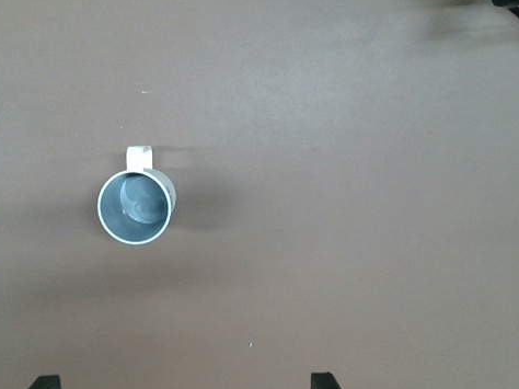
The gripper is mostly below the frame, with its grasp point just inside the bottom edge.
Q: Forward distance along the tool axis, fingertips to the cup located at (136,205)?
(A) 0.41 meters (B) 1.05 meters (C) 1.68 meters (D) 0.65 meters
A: (A) 0.41 meters
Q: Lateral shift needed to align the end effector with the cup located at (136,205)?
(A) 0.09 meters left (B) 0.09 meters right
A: (A) 0.09 meters left
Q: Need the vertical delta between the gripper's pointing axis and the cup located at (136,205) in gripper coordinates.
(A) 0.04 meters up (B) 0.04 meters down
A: (A) 0.04 meters up
